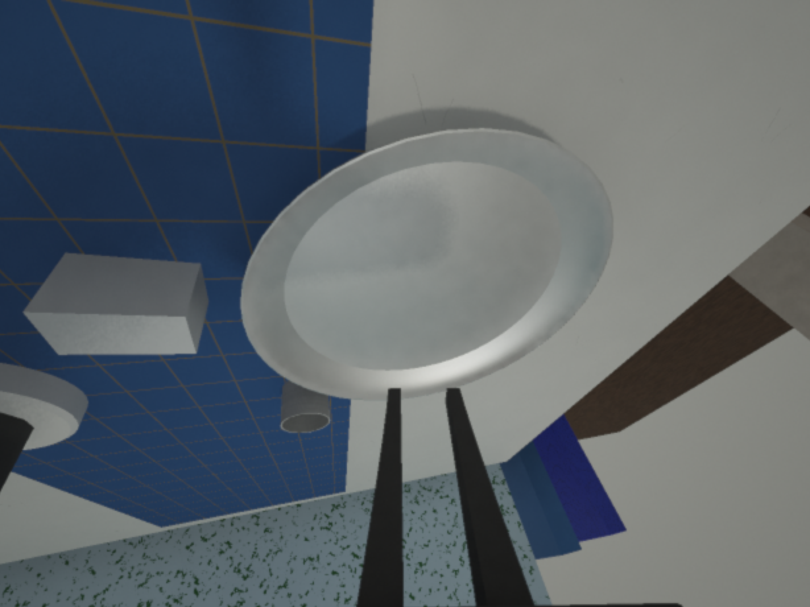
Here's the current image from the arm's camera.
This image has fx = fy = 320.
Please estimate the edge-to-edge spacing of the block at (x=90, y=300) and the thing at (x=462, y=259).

~2 centimeters

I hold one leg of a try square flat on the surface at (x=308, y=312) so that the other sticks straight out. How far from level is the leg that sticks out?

~90°

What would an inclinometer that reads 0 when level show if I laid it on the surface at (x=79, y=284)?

~90°

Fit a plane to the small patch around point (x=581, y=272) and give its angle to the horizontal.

~42°

